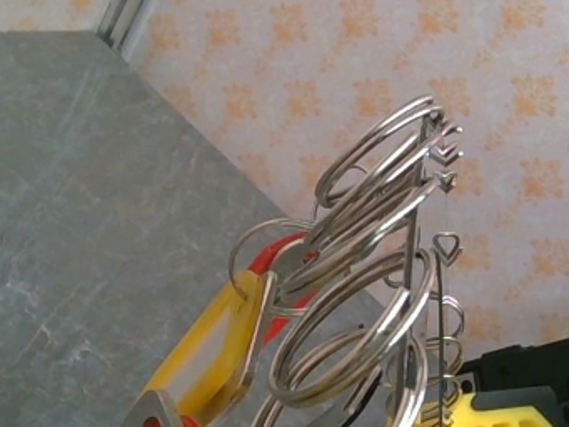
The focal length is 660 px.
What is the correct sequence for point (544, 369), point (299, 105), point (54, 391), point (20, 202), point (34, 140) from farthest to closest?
point (299, 105)
point (34, 140)
point (20, 202)
point (54, 391)
point (544, 369)

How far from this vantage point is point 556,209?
0.72 m

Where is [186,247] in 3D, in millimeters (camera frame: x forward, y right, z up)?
(660, -95, -34)

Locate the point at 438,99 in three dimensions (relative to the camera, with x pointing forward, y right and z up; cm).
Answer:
(75.5, 17.9, 13.3)

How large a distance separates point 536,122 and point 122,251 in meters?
0.46

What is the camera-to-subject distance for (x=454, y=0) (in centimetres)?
72.0

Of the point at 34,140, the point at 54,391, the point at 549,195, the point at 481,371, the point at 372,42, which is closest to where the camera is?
the point at 481,371

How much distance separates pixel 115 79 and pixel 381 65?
320 millimetres

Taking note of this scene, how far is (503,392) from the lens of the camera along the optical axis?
21.0 centimetres

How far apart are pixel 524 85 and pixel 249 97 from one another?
1.159ft

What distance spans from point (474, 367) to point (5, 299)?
37.2cm

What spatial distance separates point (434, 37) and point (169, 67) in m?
0.38

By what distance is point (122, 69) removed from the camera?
85.3 centimetres

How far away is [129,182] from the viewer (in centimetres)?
69.1

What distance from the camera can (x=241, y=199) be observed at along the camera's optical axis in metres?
0.78

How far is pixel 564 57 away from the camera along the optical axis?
67.7 cm

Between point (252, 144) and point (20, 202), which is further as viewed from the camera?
point (252, 144)

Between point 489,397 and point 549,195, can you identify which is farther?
point 549,195

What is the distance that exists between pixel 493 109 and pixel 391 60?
5.24 inches

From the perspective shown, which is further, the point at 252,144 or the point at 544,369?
the point at 252,144

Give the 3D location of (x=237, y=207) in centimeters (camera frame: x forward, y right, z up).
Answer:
(76.4, -5.2, 0.6)

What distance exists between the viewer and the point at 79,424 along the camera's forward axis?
0.46m

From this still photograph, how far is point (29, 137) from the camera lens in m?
0.66
